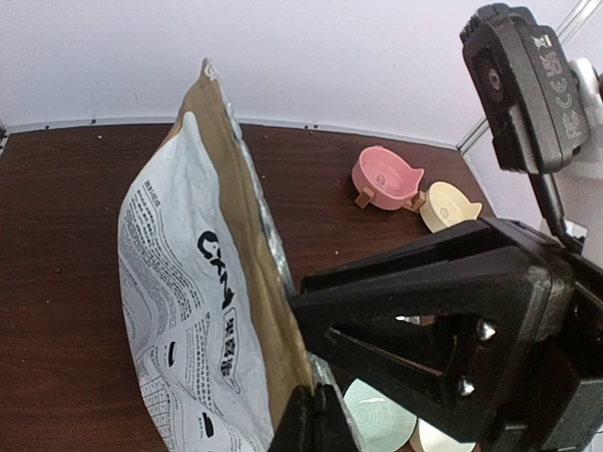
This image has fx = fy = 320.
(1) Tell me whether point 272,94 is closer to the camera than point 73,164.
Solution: No
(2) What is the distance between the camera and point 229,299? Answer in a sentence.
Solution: The depth is 14.0 cm.
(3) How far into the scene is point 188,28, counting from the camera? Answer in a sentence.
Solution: Its depth is about 41.3 cm.
